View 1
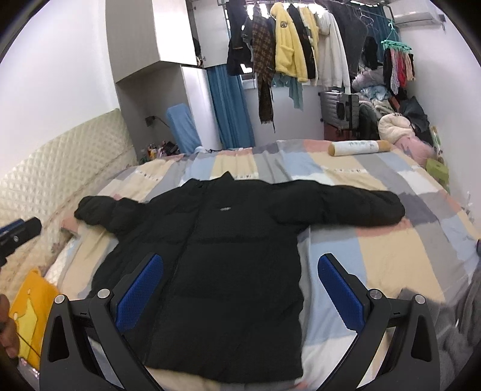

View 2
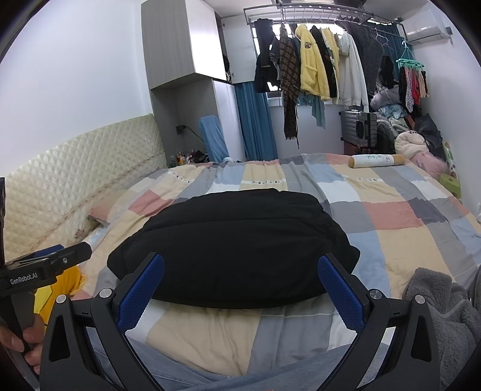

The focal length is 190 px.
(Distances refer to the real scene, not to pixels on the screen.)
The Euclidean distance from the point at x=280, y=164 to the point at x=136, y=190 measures 82.5 centimeters.
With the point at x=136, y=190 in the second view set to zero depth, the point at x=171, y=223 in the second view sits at -48.6 centimeters.
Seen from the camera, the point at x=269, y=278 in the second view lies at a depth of 28.9 centimeters.
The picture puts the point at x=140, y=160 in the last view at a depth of 117.9 centimeters.
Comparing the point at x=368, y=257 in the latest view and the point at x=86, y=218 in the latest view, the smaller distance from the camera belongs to the point at x=368, y=257 in the latest view.
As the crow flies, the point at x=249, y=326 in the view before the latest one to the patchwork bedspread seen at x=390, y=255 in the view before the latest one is 39.2 centimeters.
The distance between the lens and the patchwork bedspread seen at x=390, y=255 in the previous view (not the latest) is 34.3 centimeters.
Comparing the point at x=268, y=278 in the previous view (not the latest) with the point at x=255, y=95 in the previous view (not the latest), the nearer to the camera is the point at x=268, y=278 in the previous view (not the latest).
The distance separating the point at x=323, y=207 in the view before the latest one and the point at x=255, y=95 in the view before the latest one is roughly 204.6 centimeters.
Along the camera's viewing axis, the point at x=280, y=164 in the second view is 104.7 centimeters out.
